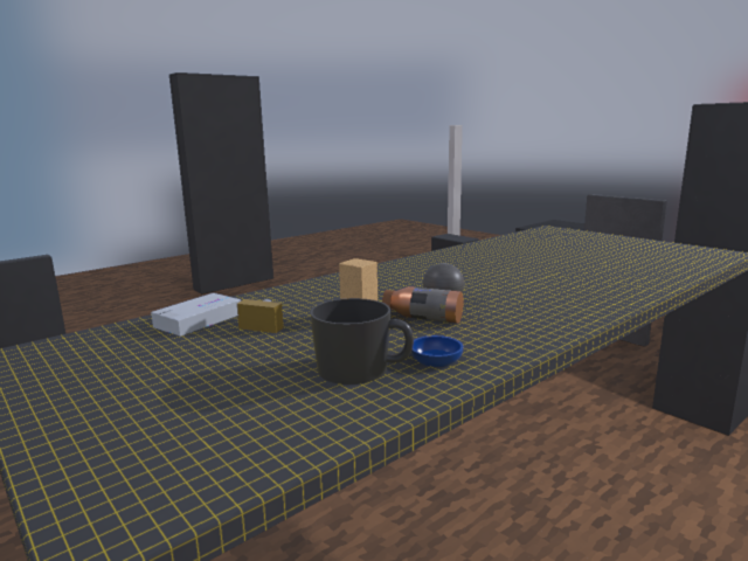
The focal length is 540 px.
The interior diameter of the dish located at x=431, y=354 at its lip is 59 mm.
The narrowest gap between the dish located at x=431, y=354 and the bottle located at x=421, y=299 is 81 mm.
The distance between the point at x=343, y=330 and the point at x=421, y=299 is 227 mm.
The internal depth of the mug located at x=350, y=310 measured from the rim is 68 mm.
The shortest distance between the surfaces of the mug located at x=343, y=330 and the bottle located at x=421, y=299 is 132 mm.
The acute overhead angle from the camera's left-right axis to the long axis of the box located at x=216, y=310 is 54°.
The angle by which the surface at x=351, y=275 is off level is 90°.
